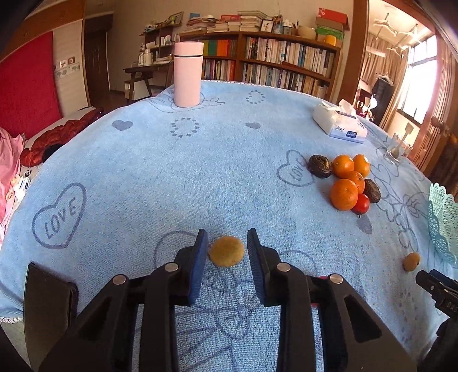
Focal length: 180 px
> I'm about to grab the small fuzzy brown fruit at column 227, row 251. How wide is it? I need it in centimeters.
2.9 cm.
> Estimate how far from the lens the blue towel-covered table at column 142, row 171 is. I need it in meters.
0.189 m.
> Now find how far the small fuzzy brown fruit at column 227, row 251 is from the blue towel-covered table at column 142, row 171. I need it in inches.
5.3 in.
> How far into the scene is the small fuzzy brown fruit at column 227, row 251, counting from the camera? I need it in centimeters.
12.9 cm.
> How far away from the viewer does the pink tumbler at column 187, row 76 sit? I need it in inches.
12.6 in.
